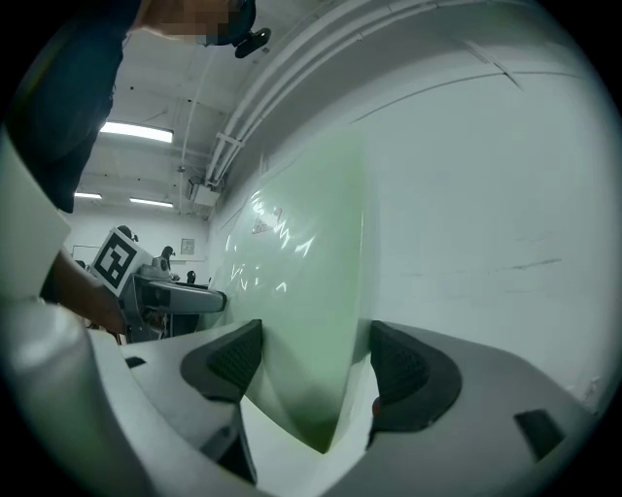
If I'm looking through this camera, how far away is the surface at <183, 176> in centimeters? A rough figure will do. Roughly 233 cm.
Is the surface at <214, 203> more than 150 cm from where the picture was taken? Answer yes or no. yes
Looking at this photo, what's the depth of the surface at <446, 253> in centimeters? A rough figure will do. Maybe 50 cm.
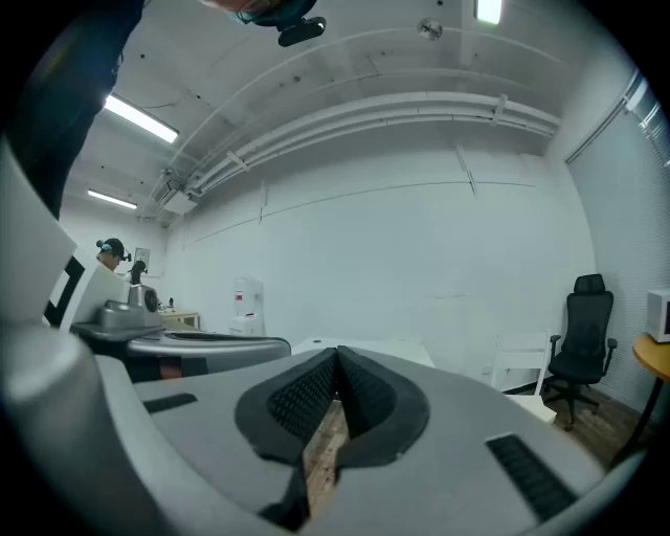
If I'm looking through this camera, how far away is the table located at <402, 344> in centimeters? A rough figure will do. Roughly 100 cm.
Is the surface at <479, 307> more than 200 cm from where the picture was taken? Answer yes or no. no
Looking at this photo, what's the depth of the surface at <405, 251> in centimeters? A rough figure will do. Maybe 133 cm.
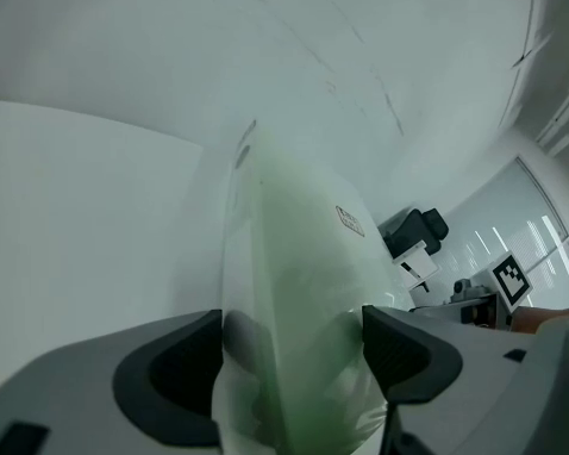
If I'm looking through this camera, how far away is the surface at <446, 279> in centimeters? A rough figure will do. Roughly 157 cm.
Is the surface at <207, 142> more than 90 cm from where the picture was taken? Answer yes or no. no
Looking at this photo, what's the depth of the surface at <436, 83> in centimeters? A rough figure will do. Maybe 42 cm.
